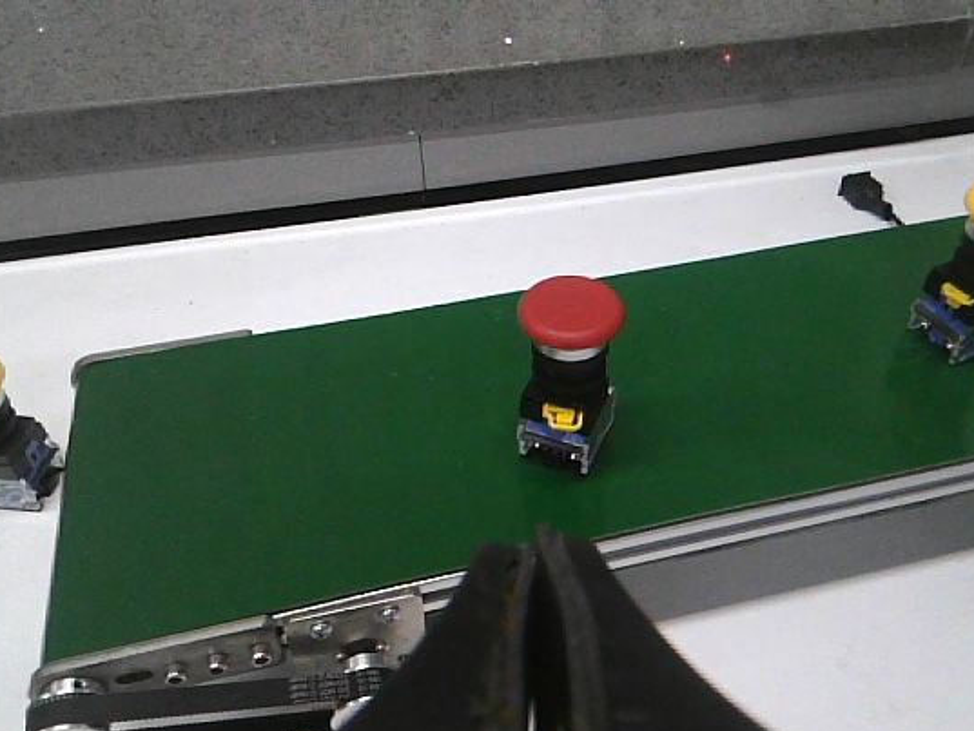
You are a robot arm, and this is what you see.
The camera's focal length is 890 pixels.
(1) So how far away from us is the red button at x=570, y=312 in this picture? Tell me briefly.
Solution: 31.0 cm.
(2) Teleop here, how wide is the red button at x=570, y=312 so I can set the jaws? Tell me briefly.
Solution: 3.7 cm or so.
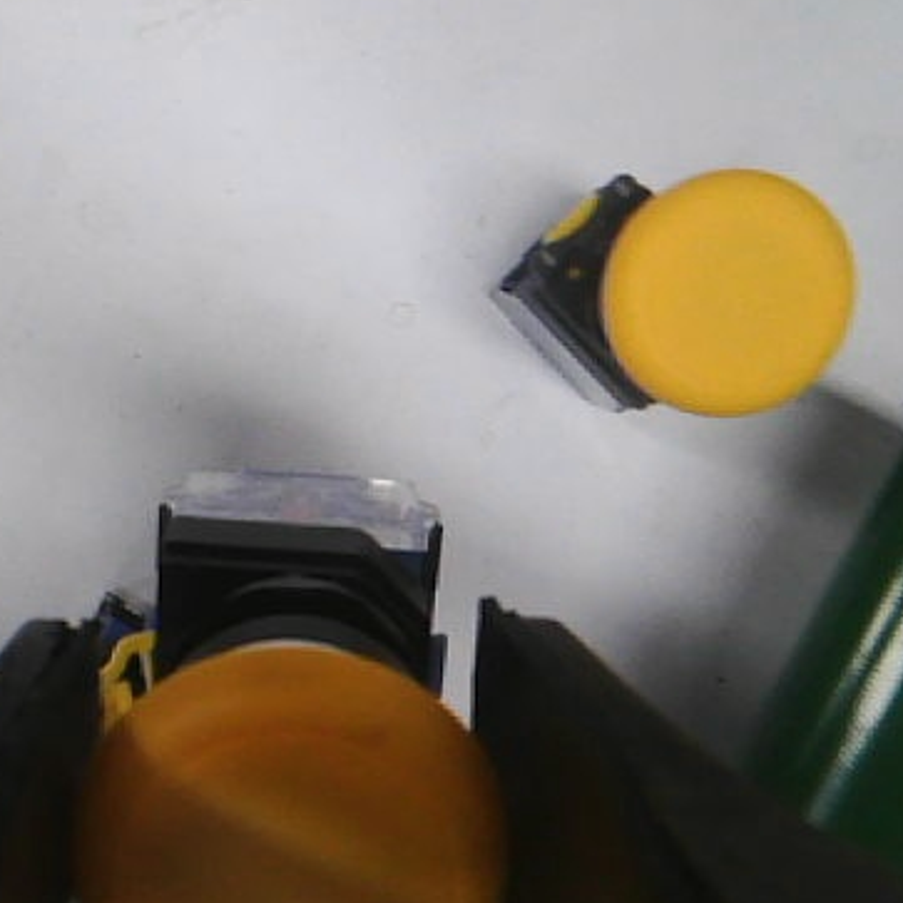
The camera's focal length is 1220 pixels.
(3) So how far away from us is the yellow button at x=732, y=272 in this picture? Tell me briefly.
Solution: 18.7 cm.
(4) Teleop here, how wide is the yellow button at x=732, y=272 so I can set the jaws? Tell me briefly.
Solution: 3.8 cm or so.
